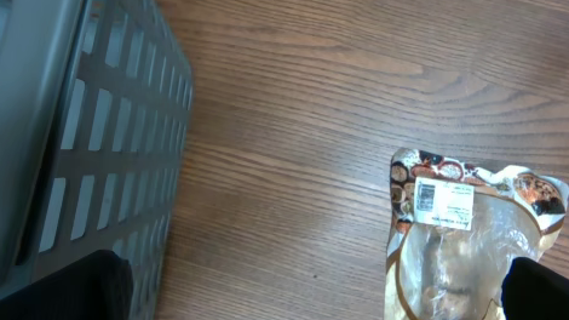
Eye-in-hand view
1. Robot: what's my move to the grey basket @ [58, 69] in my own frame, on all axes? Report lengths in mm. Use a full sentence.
The displacement from the fingertips to the grey basket in the end-effector frame is 69 mm left, 42 mm up and 32 mm forward.
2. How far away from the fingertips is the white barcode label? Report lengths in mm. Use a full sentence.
Distance from the claw tips to the white barcode label is estimated at 269 mm.
